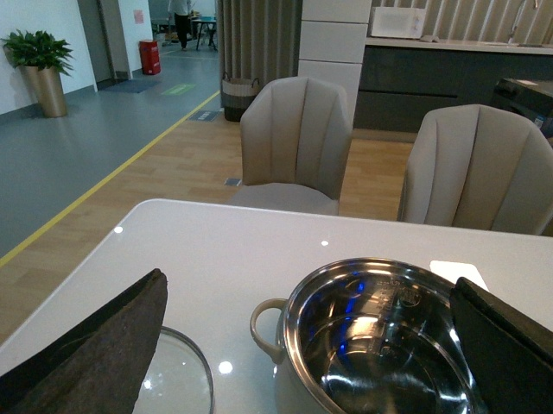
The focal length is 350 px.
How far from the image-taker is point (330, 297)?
0.416m

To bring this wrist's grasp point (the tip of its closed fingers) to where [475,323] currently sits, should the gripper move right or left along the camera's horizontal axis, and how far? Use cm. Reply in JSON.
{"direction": "right", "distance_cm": 4.3}

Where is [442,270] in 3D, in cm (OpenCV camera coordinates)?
(32.6, 11.5, 67.1)

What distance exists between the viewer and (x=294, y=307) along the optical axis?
0.378m

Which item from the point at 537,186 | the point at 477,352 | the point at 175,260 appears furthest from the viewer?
the point at 537,186

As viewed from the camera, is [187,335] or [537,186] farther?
[537,186]

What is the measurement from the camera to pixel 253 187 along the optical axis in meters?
1.572

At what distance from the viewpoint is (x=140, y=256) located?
670mm

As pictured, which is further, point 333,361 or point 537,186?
point 537,186

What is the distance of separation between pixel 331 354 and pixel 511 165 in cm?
99.8

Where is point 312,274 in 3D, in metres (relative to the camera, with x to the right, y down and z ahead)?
(0.043, 0.075, 0.412)

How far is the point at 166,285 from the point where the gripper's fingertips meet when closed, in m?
0.042

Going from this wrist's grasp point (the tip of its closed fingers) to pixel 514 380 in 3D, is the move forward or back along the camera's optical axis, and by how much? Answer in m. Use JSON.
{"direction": "back", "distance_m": 0.025}

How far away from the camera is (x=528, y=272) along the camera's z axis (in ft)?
2.228

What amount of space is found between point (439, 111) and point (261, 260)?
770 millimetres

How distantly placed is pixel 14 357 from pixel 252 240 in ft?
1.407

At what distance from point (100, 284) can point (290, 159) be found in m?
1.094

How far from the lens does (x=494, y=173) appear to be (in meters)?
1.092

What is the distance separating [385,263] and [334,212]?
3.162 ft

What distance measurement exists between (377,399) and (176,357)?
266 millimetres

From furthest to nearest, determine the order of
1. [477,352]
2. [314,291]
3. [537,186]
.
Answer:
[537,186] → [314,291] → [477,352]

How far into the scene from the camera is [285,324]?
357 mm

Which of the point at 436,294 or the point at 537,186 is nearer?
the point at 436,294

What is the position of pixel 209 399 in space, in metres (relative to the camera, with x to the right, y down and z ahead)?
(-0.082, 0.232, 0.423)

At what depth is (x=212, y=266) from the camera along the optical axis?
65.5 cm

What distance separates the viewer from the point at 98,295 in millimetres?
577

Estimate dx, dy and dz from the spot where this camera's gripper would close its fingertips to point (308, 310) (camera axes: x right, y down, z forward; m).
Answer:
(0.027, 0.090, 0.290)
